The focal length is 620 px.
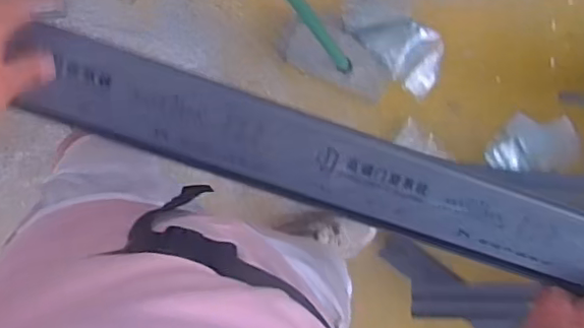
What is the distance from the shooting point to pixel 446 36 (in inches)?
59.30

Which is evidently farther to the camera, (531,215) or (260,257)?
(531,215)

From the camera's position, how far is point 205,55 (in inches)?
58.65

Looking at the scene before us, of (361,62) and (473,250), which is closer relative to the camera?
(473,250)

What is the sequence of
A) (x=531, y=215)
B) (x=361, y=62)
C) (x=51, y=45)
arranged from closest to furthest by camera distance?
1. (x=51, y=45)
2. (x=531, y=215)
3. (x=361, y=62)

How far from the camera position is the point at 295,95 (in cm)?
146.9

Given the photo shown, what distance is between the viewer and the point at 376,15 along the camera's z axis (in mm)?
1407

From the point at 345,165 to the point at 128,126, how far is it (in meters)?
0.20

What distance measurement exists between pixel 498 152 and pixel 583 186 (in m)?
0.19

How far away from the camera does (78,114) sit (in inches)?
20.83

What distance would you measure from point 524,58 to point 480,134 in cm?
19.9

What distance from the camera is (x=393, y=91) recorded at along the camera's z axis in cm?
141.4

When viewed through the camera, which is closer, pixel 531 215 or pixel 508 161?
pixel 531 215

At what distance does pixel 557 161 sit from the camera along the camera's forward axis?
58.45 inches

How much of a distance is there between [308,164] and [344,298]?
303 mm

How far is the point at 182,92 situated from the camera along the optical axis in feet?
1.78

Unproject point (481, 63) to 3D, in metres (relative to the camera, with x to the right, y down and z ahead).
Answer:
(0.444, -0.239, 1.498)

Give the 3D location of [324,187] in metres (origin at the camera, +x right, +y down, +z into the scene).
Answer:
(0.029, 0.022, 0.589)

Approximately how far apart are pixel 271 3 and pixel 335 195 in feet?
3.00

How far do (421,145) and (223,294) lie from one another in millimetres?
1101

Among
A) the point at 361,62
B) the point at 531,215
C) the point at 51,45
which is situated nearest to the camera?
the point at 51,45

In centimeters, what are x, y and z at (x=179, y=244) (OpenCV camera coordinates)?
(-8.6, 6.0, 46.4)

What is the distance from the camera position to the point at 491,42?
1485mm
